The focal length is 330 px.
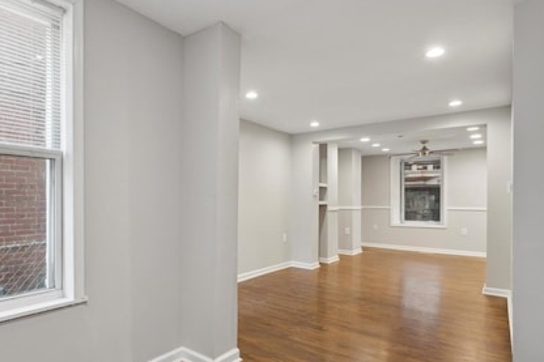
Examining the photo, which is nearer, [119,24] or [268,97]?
[119,24]

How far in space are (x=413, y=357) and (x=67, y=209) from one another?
288 cm

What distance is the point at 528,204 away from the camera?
2329 mm

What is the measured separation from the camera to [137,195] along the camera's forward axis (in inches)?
88.6

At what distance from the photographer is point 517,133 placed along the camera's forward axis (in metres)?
2.41

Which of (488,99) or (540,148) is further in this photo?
(488,99)

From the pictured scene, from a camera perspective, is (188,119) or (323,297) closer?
(188,119)

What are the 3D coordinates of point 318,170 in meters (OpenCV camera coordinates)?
(0.83, -0.18, 6.64)

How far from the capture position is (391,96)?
14.6ft

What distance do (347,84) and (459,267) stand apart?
4.85m

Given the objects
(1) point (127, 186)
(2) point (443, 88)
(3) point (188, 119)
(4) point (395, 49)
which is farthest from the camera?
(2) point (443, 88)

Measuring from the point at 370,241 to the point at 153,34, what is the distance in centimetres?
847

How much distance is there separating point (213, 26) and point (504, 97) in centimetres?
385

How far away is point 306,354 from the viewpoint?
9.04ft

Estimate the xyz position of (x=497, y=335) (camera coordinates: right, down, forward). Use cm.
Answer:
(211, 149, 344)

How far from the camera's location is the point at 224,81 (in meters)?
2.50

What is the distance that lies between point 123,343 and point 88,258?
0.67 meters

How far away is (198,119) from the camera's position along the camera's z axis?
2.55 metres

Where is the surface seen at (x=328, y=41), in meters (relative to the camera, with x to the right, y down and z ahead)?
(0.44, -1.14, 2.91)

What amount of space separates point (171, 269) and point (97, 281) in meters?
0.63

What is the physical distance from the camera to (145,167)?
2318 millimetres

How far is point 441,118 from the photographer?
5.36 meters

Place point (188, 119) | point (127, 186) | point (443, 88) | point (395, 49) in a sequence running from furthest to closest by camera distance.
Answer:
point (443, 88), point (395, 49), point (188, 119), point (127, 186)
